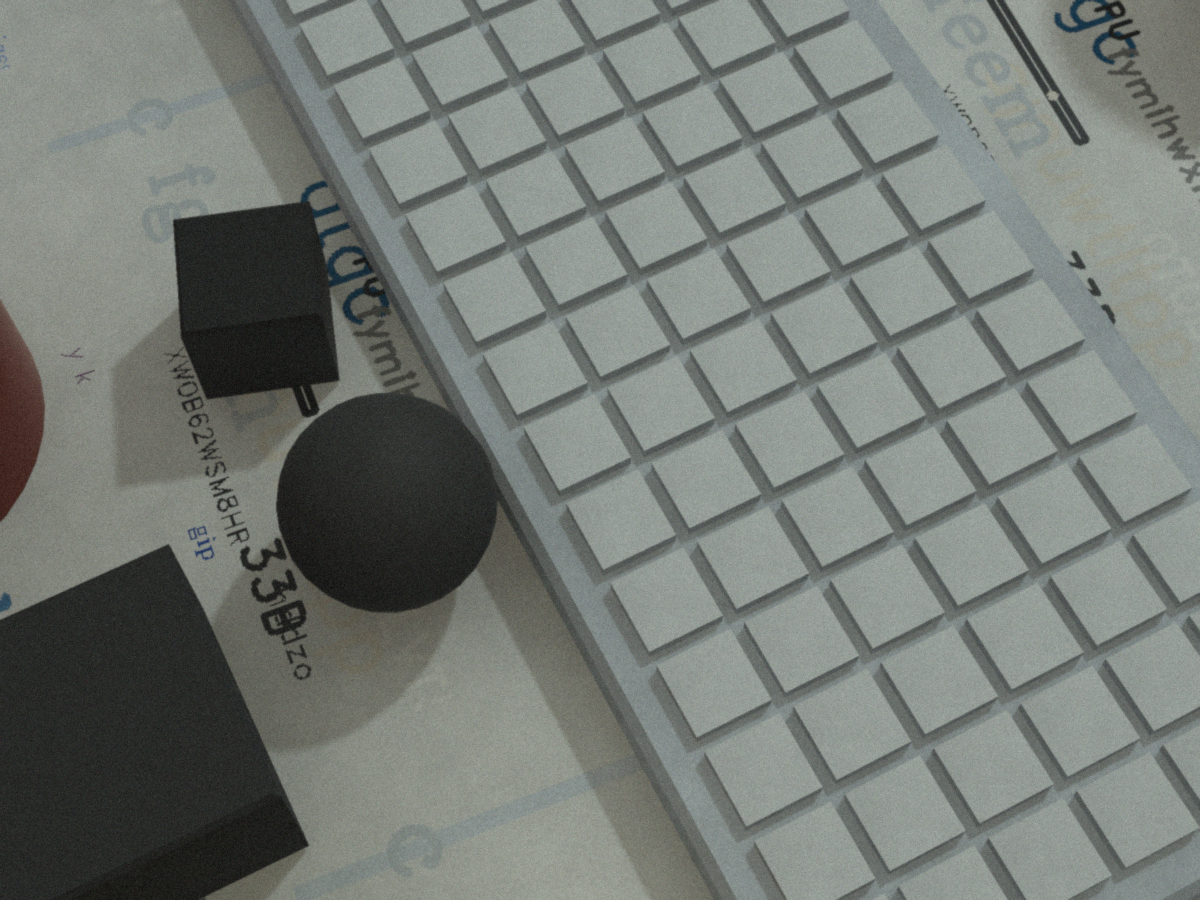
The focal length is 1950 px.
- distance between the keyboard located at column 789, row 430 and the ball located at column 386, row 502: 8 centimetres
- depth reading for the ball located at column 386, row 502: 36 centimetres
- sensor-to-spot at pixel column 435, row 804 distance: 37 centimetres
- range to the block located at column 255, row 300: 39 centimetres
- the keyboard located at column 789, row 430 z distance from camera: 39 centimetres
- measured distance the spot at pixel column 152, row 653 to the block located at column 255, row 300: 8 centimetres
